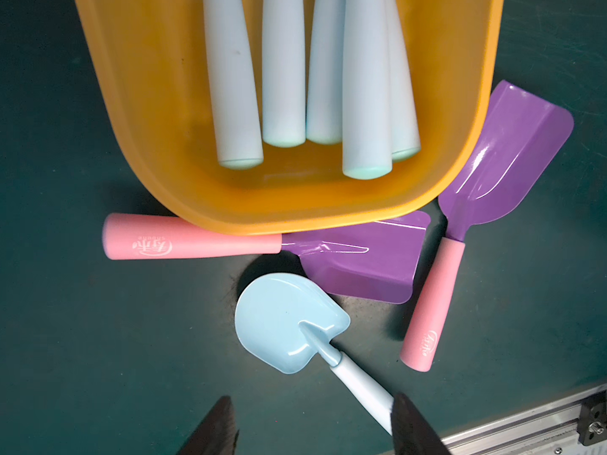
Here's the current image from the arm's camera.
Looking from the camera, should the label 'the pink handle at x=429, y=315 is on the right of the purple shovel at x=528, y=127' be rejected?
Yes.
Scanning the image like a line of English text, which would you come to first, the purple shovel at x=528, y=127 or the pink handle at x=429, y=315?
The pink handle.
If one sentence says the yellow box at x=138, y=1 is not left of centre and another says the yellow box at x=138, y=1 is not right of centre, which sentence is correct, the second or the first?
The second.
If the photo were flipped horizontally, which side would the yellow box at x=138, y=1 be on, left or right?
Right.
